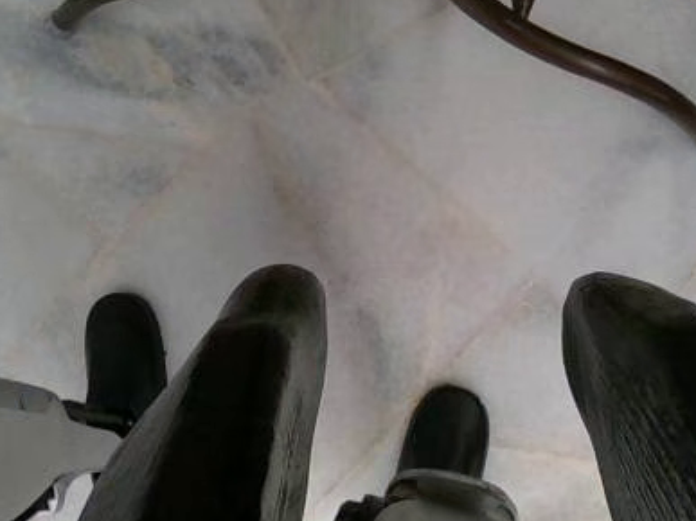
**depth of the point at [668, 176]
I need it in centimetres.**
roughly 64.9 cm

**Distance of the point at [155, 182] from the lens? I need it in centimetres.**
roughly 70.9 cm

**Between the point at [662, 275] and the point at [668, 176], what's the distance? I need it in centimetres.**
roughly 9.1 cm

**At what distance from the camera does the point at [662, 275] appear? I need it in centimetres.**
roughly 64.2 cm

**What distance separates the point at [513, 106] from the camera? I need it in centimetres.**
roughly 67.1 cm

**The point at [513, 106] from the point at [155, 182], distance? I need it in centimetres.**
roughly 34.9 cm

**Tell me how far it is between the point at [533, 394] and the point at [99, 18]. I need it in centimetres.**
roughly 55.8 cm

